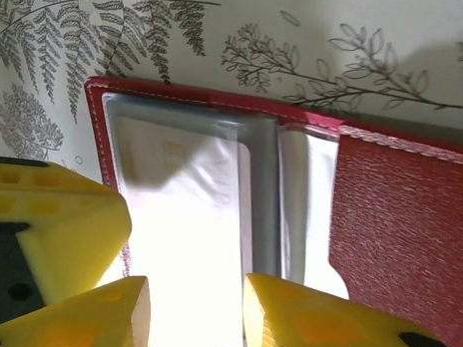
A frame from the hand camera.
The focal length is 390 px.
Prompt: In gripper coordinates, how is the card holder at (419, 224) offset from the fingertips?
[1] right 5 cm, then up 2 cm, then forward 0 cm
[2] left 5 cm, then up 2 cm, then forward 0 cm
Response: [1]

Prompt: How far must the end effector move forward until its tips are level with the pale card at (181, 205)?
[1] 2 cm
[2] 8 cm
[3] 4 cm
[4] 16 cm
Response: [3]

